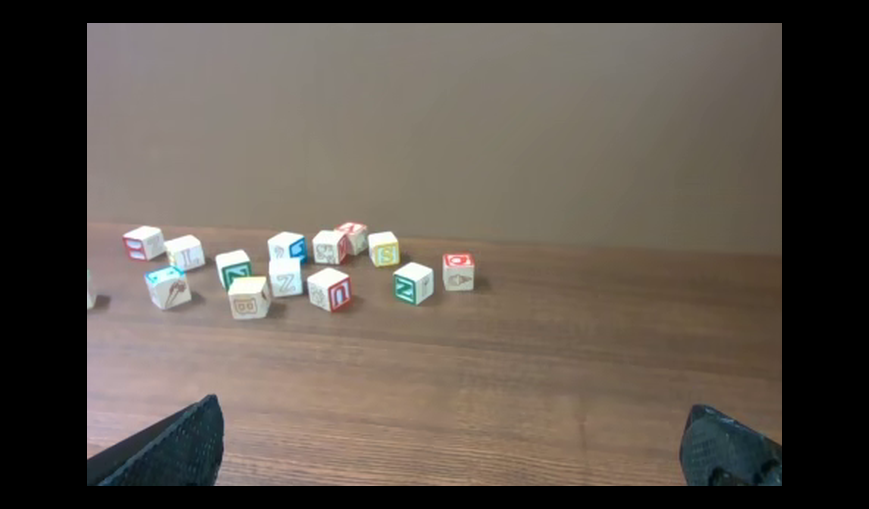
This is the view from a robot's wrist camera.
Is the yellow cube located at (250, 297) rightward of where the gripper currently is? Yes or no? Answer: no
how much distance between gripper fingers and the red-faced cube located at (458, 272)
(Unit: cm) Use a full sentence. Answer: The red-faced cube located at (458, 272) lies roughly 41.1 centimeters from the fingertips.
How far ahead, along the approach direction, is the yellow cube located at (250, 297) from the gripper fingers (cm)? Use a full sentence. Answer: The forward offset of the yellow cube located at (250, 297) from the gripper's fingertips along the gripper's pointing direction is 31.8 centimeters.
